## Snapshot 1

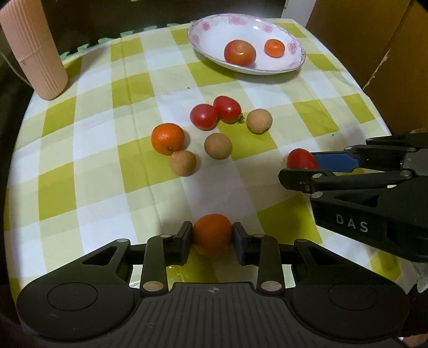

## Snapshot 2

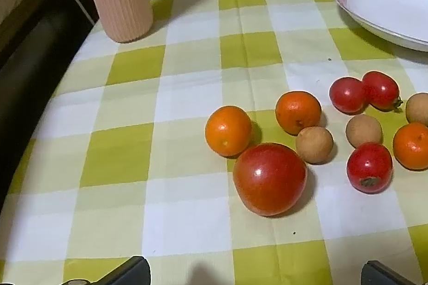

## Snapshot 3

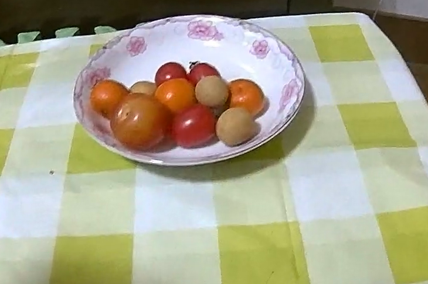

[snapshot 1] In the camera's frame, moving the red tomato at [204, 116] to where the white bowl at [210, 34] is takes 0.2 in right, 6.9 in up and 2.7 in forward.
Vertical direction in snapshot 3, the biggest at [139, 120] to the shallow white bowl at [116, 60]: up.
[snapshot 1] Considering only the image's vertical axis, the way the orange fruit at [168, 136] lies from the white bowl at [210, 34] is down.
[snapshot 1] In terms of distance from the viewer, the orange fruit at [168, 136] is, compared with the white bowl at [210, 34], closer.
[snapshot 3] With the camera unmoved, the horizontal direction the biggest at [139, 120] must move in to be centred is right.
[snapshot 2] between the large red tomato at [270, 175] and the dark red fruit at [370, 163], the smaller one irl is the dark red fruit.
